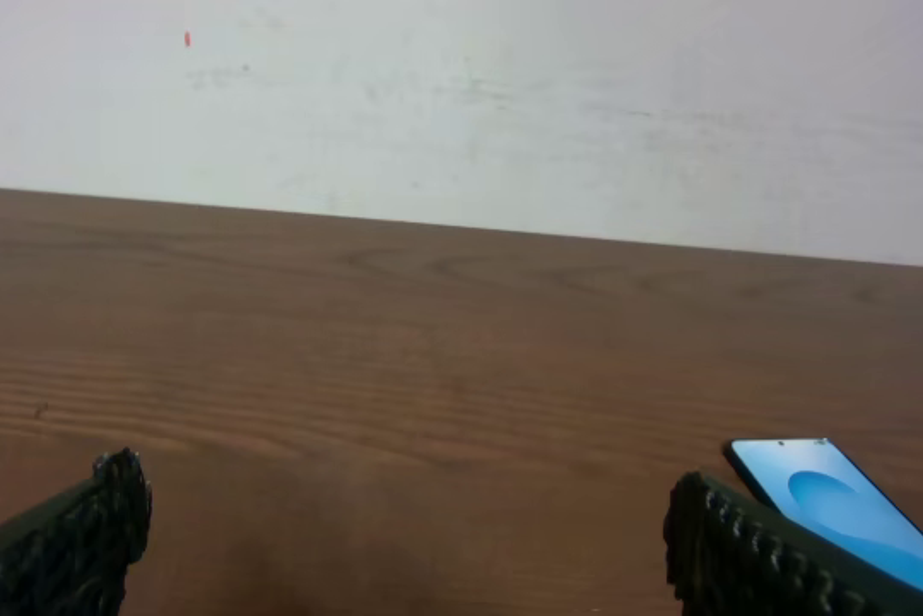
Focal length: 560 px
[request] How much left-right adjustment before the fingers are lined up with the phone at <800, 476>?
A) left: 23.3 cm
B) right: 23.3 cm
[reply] B) right: 23.3 cm
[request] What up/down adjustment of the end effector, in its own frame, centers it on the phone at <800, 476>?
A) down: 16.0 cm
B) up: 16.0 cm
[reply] A) down: 16.0 cm
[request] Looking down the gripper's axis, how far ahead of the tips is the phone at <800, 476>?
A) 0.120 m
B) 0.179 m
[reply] B) 0.179 m
